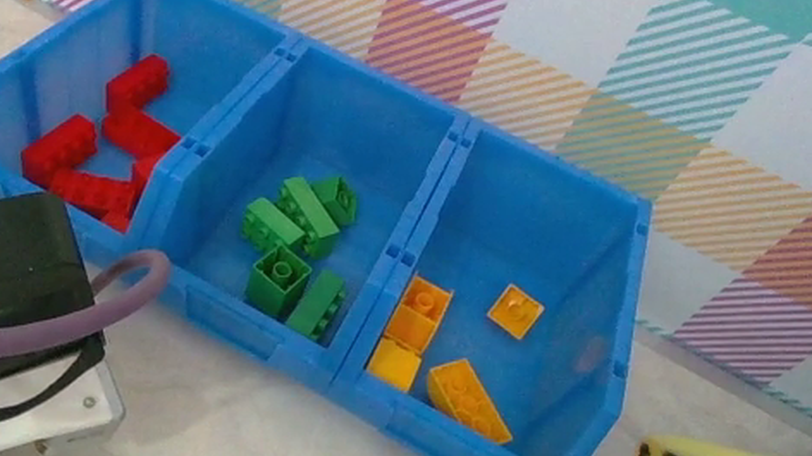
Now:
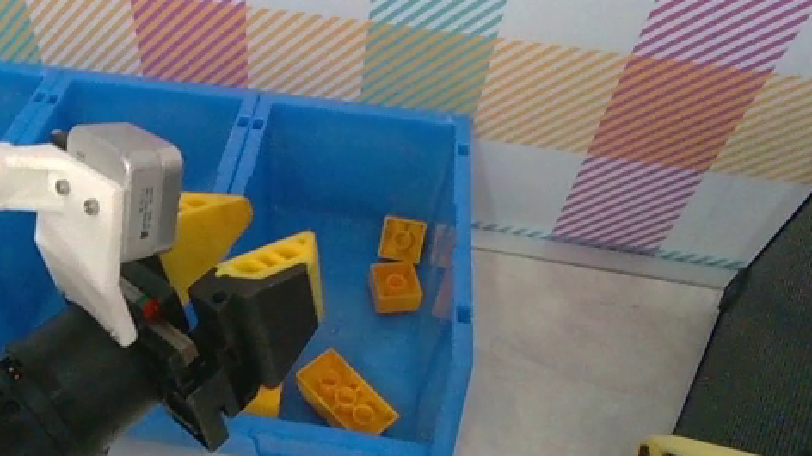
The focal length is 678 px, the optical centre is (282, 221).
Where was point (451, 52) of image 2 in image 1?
[658, 141]
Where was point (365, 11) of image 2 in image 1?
[597, 79]
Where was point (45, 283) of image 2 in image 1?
[227, 216]
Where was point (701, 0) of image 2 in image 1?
out of view
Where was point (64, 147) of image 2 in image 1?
moved
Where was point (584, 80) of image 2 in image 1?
[771, 207]
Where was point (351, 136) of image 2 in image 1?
[538, 183]
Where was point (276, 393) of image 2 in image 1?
[412, 379]
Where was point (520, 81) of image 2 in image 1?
[710, 188]
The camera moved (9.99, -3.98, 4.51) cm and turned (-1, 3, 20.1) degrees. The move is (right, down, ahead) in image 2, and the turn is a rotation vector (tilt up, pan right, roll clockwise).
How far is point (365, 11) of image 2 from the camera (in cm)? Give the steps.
In image 1: (597, 79)
Lens distortion: small
With the camera's turn undone = (597, 79) rotated by (1, -3, -20.1) degrees = (489, -22)
Disparity in x = 489 - 365 = 124 px
Pixels from centre = 489 - 282 = 207 px
Depth = (focal length × move right - pixels from centre × move ahead) / disparity = (678 × 9.99 - 207 × 4.51) / 124 = (6773.22 - 933.57) / 124 = 5839.65 / 124 = 47.1 cm
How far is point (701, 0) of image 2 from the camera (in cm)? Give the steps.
In image 1: out of view, so can't triangulate
Depth by eye ≈ 41.1 cm
